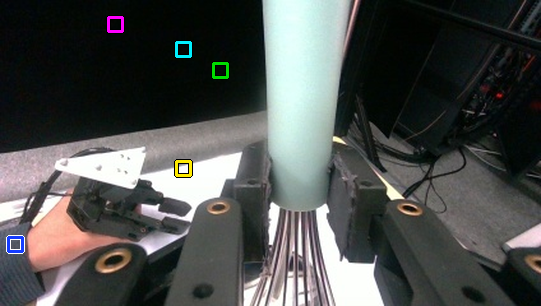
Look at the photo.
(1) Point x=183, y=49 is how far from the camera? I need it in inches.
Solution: Approximately 45.9 inches.
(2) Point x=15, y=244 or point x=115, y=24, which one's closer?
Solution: Point x=15, y=244.
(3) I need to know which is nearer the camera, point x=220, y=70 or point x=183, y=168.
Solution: Point x=183, y=168.
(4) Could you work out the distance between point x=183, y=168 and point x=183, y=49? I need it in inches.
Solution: Approximately 33.4 inches.
